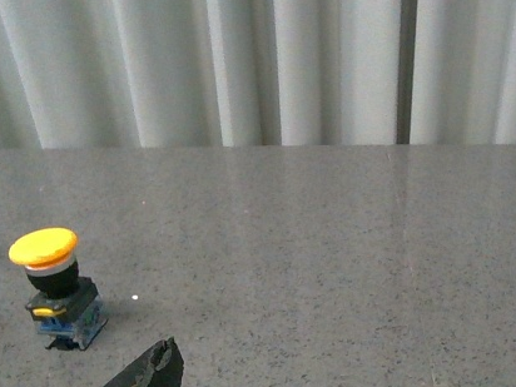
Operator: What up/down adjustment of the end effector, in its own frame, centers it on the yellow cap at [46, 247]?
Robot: down: 0.089 m
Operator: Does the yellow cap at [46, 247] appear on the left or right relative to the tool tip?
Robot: left
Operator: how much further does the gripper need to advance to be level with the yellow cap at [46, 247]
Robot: approx. 0.189 m
